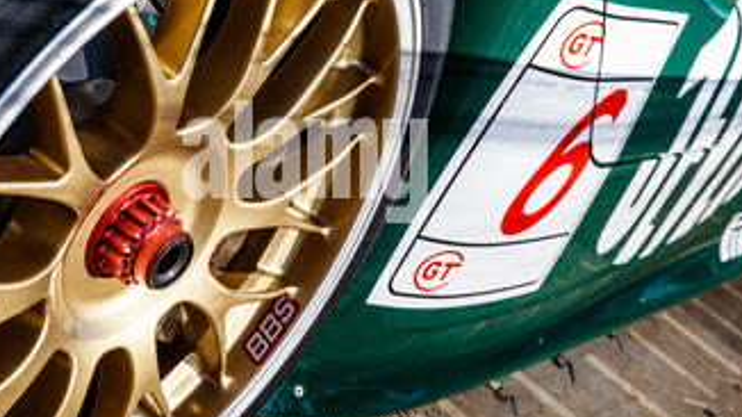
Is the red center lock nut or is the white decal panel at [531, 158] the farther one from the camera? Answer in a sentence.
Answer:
The white decal panel sits farther back.
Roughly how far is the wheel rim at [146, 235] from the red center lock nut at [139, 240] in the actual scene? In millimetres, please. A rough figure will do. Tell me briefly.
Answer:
Close to 6 millimeters.
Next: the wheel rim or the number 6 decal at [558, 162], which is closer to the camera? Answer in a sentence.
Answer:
The nearer one is the wheel rim.
